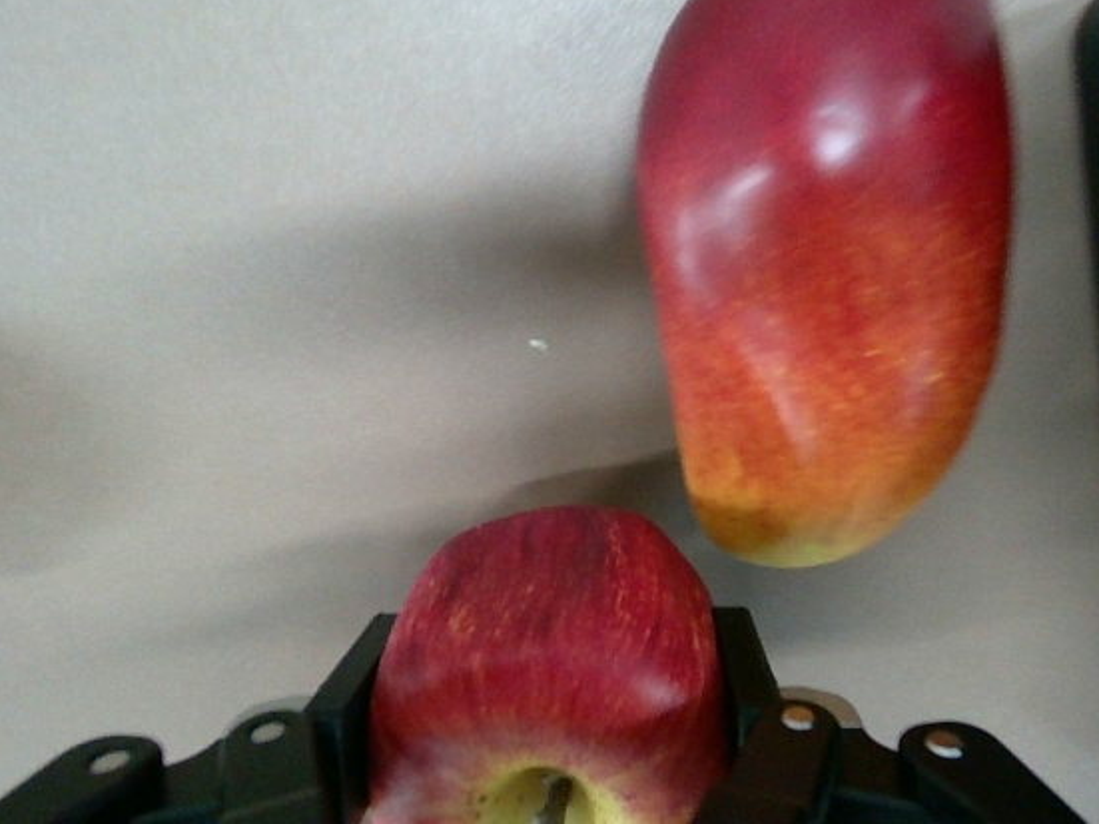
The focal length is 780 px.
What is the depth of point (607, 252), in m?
0.17
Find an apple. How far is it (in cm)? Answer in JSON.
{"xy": [549, 665], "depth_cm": 11.9}
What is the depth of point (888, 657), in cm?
20.4
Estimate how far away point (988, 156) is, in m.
0.12
